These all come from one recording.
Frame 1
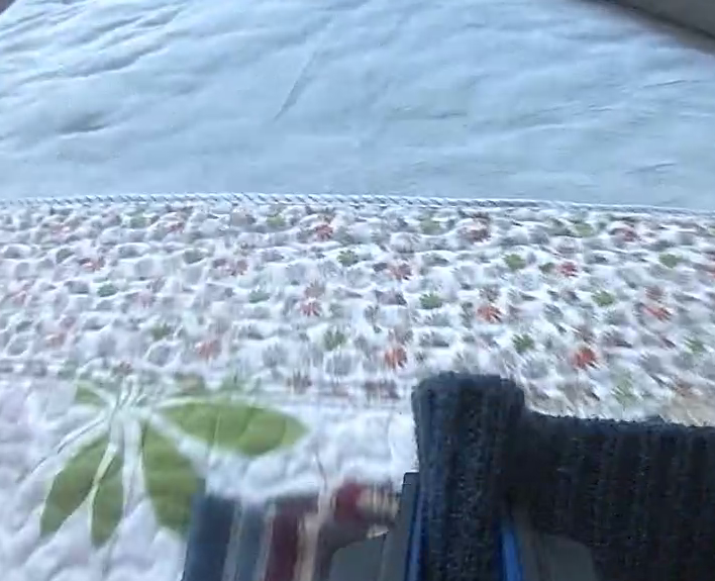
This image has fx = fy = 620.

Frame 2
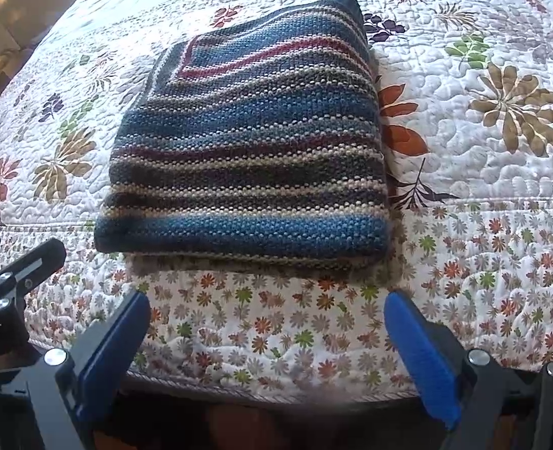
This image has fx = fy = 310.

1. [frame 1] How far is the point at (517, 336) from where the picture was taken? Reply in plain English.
The camera is separated from the point at (517, 336) by 323 mm.
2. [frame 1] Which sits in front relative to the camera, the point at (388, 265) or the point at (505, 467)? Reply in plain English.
Out of the point at (388, 265) and the point at (505, 467), closest to the camera is the point at (505, 467).
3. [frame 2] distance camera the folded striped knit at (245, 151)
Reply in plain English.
Seen from the camera, the folded striped knit at (245, 151) lies at a depth of 234 mm.
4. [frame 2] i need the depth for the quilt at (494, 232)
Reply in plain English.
Measured from the camera, the quilt at (494, 232) is 217 mm away.
